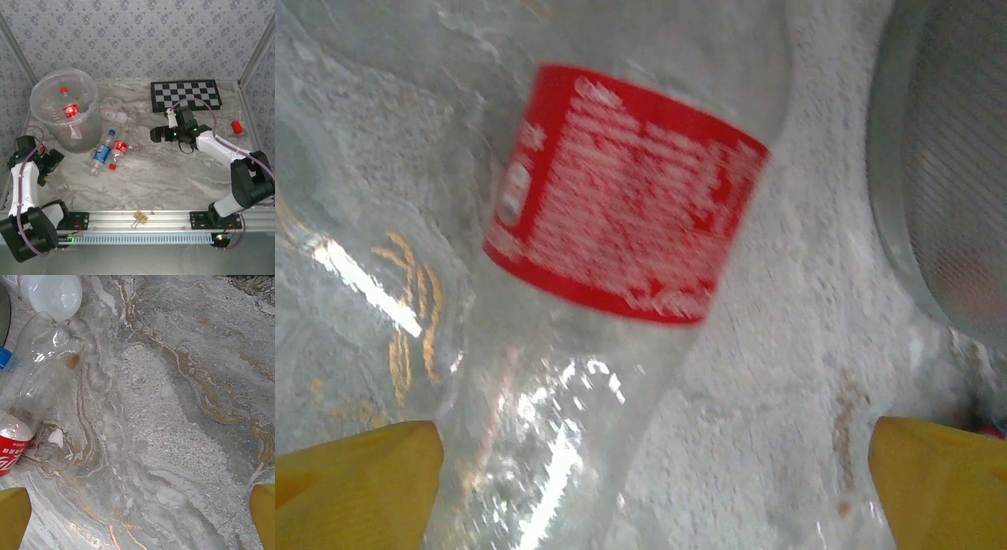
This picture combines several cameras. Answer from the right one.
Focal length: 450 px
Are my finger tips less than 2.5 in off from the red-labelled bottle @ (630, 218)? Yes.
